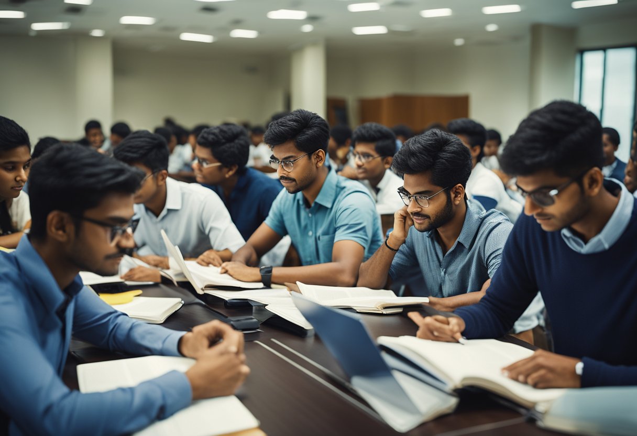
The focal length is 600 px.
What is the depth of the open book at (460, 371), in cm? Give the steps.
Edge pixels: (376, 340), (566, 389)
Physical size ≈ 40.0 cm
Size in pixels = sqrt((566 - 376)^2 + (389 - 340)^2) = 196 px
Distance = focal length * physical size / size in pixels = 600 * 40.0 / 196 = 122.4 cm
